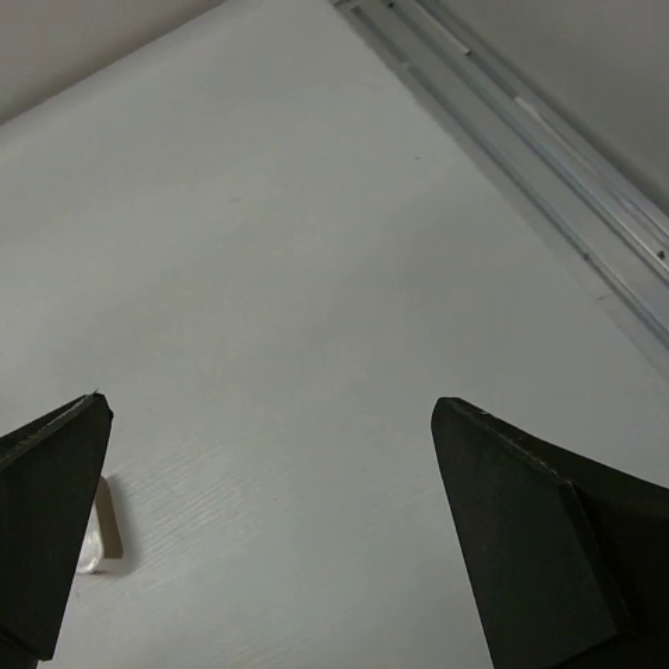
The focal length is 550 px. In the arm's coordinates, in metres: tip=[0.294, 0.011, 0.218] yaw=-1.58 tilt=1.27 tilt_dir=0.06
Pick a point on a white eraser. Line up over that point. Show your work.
White eraser: pixel (108, 530)
Where the gripper would land: (349, 499)
Gap right in the image ≈ -0.157 m
Gap up in the image ≈ -0.016 m
Image right, in the arm's axes = (cos(yaw), sin(yaw)) = (cos(-1.58), sin(-1.58)) = (-0.009, -1.000)
Image up, in the arm's axes = (-sin(yaw), cos(yaw)) = (1.000, -0.009)
Move = gap right * image right + gap up * image up = -0.157 * (-0.009, -1.000) + (-0.016) * (1.000, -0.009) = (-0.015, 0.157) m
New position = tip + move = (0.294, 0.011) + (-0.015, 0.157) = (0.279, 0.168) m
Length of the move = sqrt((-0.015)^2 + 0.157^2) = 0.158 m
Lined up before the move (within 0.02 m)? 0.158 >= 0.02, so no
